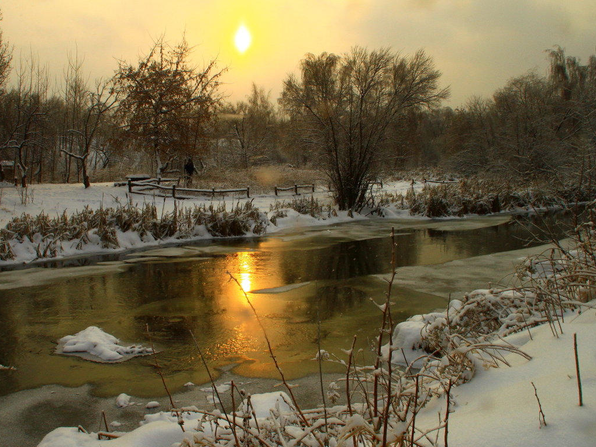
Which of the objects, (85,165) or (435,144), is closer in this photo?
(85,165)

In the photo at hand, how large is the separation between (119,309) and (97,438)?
4.42 metres

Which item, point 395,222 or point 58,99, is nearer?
point 395,222

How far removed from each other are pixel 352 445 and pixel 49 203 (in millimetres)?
19244

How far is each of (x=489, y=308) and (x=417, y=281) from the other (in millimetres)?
4216

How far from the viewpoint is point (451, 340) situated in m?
2.90

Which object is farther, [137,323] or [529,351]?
[137,323]

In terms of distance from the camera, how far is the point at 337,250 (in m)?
12.4

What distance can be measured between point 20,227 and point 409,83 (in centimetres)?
1652

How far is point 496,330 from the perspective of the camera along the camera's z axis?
4.01 metres

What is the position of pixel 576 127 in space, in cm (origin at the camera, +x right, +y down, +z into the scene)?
(1675, -580, 2679)

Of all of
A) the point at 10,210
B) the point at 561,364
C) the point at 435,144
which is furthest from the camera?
the point at 435,144

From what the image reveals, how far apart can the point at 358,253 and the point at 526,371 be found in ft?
30.8

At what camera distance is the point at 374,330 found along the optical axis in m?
5.65

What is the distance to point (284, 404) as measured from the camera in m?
3.37

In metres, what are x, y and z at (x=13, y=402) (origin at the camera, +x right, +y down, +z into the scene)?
(-2.60, 1.64, 3.96)

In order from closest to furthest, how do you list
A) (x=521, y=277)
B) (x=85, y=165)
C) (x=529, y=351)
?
(x=529, y=351) → (x=521, y=277) → (x=85, y=165)

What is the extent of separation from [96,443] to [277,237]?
1241cm

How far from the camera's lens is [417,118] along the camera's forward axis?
30.3 meters

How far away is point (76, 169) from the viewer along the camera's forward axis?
183ft

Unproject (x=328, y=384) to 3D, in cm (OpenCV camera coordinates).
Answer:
(29, 153, 419)

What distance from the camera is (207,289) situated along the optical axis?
806cm

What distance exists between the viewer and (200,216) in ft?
49.6
